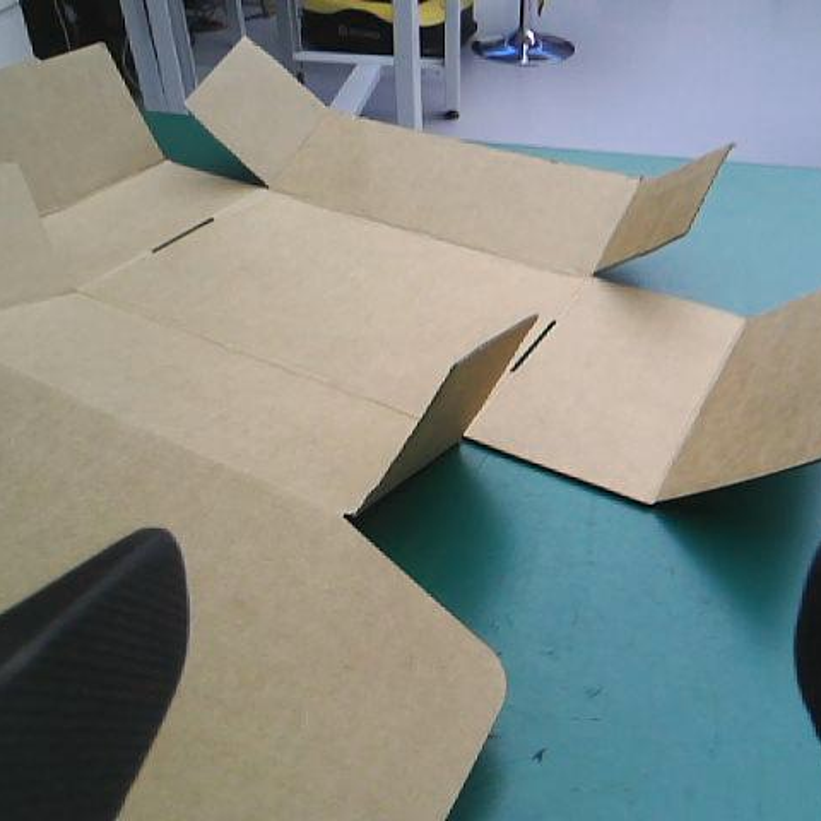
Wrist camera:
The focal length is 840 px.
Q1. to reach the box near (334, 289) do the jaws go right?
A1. No

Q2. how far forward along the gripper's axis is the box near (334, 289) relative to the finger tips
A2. 41.9 centimeters

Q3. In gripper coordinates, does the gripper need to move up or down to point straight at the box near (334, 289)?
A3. Down

